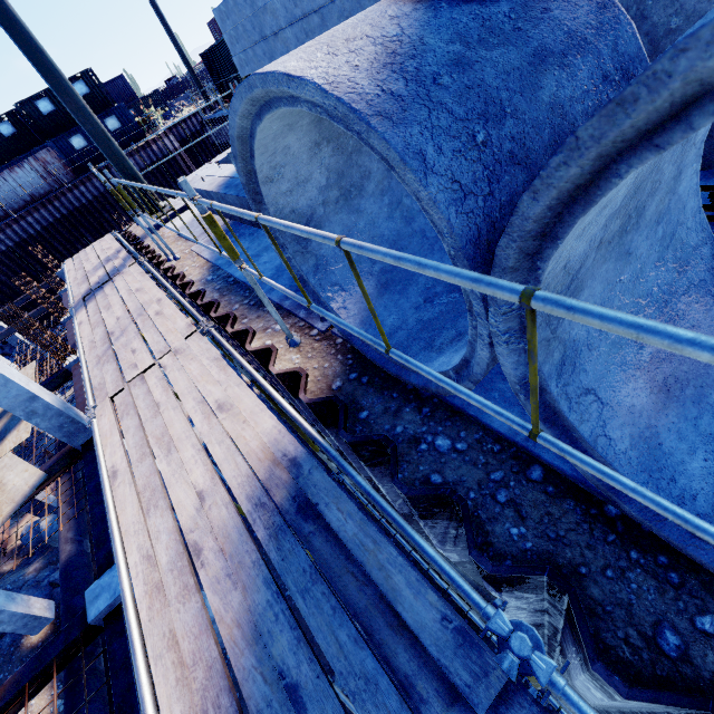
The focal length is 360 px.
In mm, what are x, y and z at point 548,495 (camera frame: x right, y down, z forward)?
(872, 633, 1627)

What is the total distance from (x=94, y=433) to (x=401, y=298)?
3.30 m

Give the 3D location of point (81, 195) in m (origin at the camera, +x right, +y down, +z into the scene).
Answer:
(-19.94, -11.69, 25.89)

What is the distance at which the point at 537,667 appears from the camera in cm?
136

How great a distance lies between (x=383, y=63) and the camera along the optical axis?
1102 millimetres

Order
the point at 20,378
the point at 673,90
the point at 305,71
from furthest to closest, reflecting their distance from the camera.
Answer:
the point at 20,378 → the point at 305,71 → the point at 673,90

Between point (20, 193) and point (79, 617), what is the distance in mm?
32114

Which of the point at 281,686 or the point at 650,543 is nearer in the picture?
the point at 650,543

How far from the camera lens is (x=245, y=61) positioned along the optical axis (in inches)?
236

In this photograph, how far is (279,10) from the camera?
4719mm

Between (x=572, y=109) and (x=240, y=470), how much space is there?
2.60m

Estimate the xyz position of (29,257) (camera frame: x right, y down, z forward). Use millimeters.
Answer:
(-23302, -7106, 25406)

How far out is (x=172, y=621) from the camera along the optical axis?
1983 mm

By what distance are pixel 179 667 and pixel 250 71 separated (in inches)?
307

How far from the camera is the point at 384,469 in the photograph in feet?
7.88

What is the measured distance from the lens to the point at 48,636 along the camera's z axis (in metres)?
10.8

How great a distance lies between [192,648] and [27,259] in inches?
1326

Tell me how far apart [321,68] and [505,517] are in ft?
6.17

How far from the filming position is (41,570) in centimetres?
1259

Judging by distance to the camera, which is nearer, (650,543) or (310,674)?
(650,543)

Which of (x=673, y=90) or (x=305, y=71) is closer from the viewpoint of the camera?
(x=673, y=90)

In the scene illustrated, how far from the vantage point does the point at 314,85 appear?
1070 mm

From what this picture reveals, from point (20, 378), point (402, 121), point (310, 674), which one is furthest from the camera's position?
point (20, 378)
